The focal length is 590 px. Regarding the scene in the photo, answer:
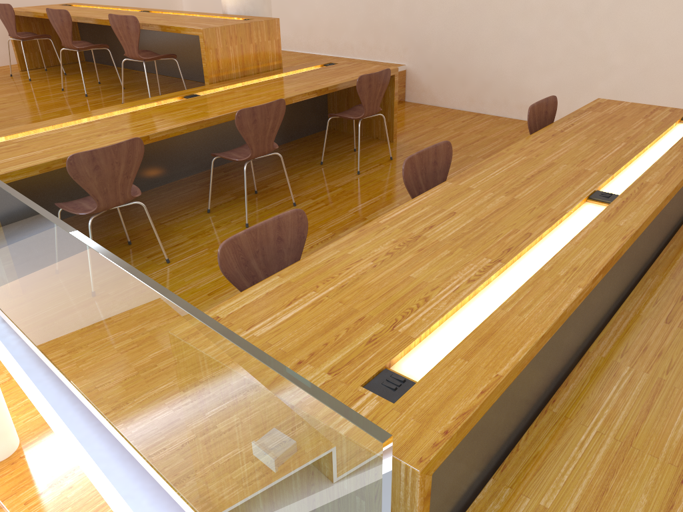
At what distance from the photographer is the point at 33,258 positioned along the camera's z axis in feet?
6.71

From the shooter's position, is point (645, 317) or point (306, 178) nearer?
point (645, 317)

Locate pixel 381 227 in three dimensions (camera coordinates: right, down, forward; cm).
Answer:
(14, -10, 207)

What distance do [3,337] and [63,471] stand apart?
11.4 feet

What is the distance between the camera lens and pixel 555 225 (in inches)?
81.6

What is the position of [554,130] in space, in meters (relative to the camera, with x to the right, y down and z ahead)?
(1.11, -0.65, 3.08)

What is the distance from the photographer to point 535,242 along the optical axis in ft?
6.45

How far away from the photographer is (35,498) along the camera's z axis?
541cm

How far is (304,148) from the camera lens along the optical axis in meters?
4.89

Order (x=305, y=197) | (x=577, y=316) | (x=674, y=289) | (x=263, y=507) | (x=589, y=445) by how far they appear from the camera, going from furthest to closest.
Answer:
(x=305, y=197)
(x=674, y=289)
(x=577, y=316)
(x=589, y=445)
(x=263, y=507)

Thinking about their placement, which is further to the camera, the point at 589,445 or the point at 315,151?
the point at 315,151

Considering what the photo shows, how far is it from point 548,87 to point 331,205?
268 centimetres

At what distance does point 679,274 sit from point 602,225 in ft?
1.86

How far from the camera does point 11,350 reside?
2.75m

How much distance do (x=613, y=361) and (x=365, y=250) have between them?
860 millimetres

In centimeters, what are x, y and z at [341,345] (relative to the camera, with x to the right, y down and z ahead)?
(0, 22, 146)

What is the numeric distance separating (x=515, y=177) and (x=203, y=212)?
204 centimetres

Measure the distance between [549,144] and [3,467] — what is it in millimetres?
5777

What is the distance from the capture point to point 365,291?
1.69m

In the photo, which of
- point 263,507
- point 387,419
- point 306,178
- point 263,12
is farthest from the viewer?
point 263,12

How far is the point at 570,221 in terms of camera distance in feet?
6.97

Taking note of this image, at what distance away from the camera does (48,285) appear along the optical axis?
203cm

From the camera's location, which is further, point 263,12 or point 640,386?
point 263,12
